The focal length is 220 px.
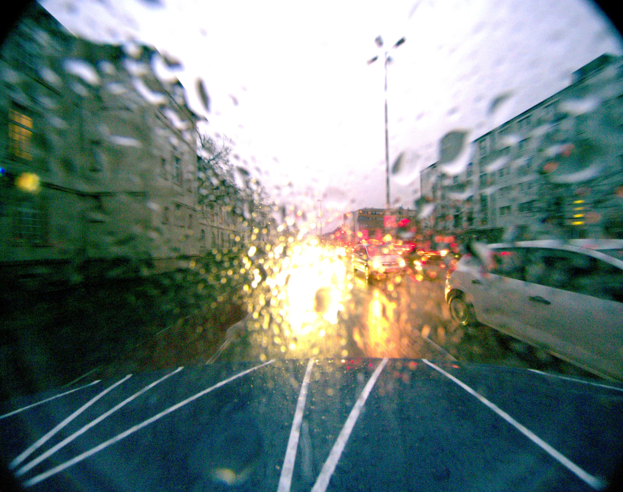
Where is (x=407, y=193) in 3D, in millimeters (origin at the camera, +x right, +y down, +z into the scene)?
(5906, -3404, 13681)

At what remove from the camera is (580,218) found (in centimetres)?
1767

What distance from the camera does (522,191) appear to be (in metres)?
29.9

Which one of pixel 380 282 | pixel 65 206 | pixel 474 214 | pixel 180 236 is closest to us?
pixel 380 282

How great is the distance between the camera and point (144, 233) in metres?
12.6

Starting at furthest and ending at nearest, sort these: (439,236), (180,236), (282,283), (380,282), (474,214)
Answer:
1. (439,236)
2. (474,214)
3. (180,236)
4. (282,283)
5. (380,282)

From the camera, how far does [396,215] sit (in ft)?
46.6

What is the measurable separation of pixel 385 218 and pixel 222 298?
36.1 ft

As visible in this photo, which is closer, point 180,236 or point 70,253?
point 70,253

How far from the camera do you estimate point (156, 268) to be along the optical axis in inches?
509

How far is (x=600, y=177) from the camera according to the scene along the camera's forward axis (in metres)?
21.9

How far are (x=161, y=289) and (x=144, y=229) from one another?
18.7ft

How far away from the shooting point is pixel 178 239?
1541cm

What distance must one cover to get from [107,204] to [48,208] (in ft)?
7.24

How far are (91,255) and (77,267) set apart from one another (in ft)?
2.70

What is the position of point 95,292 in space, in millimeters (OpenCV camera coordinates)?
(-8372, 1716, 8437)

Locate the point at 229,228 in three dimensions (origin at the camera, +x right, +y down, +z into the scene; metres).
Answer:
(-14.92, -3.65, 39.23)

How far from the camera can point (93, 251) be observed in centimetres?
1245

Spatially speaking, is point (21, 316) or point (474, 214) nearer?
point (21, 316)

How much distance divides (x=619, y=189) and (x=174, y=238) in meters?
39.0

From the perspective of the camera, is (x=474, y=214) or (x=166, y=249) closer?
(x=166, y=249)

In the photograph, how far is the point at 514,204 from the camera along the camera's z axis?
1187 inches

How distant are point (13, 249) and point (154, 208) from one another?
5499 mm
